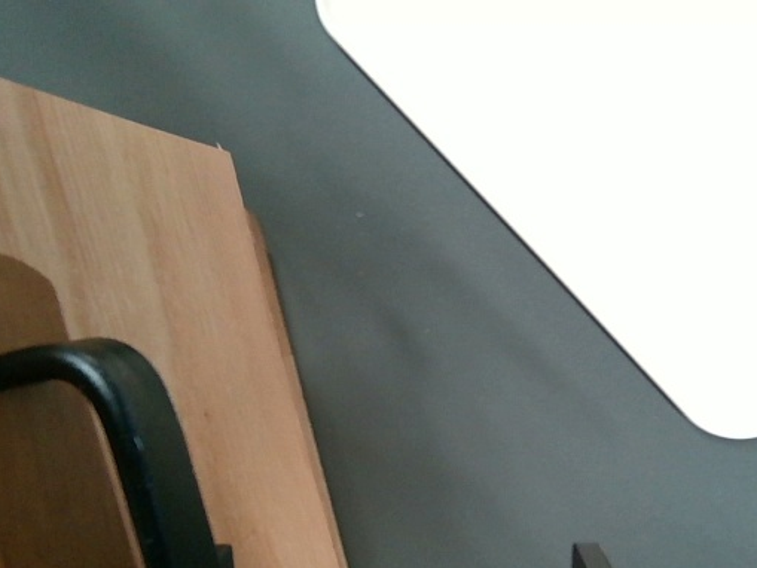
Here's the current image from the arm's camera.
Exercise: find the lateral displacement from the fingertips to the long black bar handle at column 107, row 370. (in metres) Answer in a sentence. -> The side-to-side move that centers the gripper on the long black bar handle at column 107, row 370 is 0.052 m left.
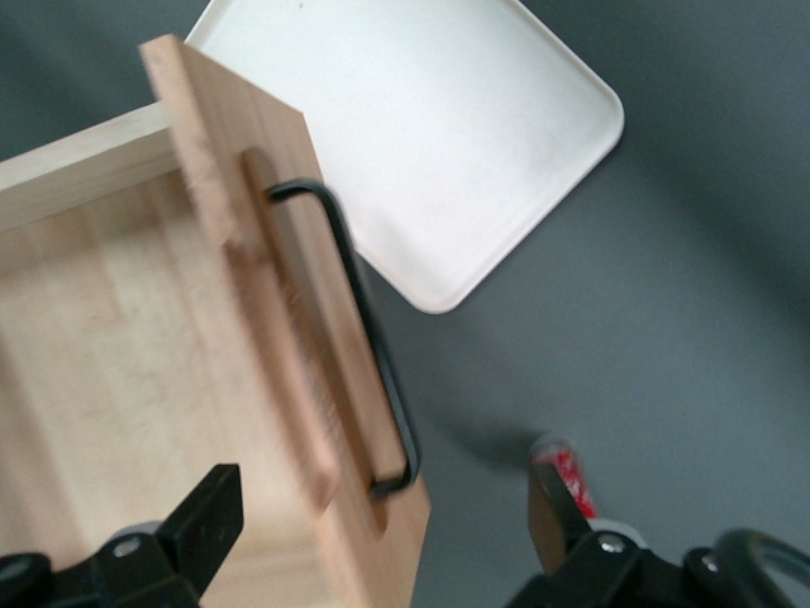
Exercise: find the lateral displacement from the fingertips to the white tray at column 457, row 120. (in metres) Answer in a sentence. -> The side-to-side move that centers the gripper on the white tray at column 457, row 120 is 0.052 m right.
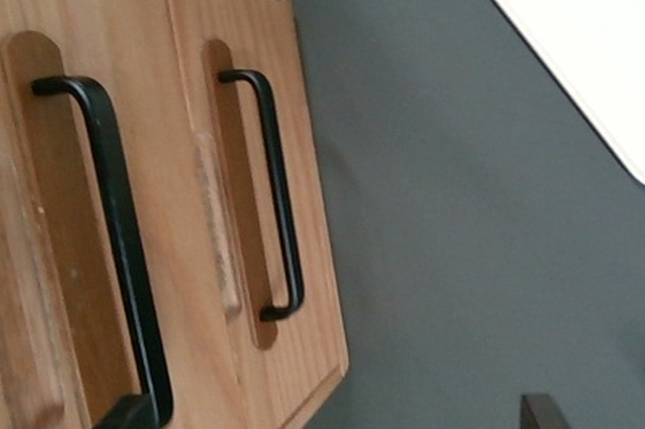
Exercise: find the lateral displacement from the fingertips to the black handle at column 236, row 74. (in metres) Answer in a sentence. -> The side-to-side move that centers the gripper on the black handle at column 236, row 74 is 0.078 m left.
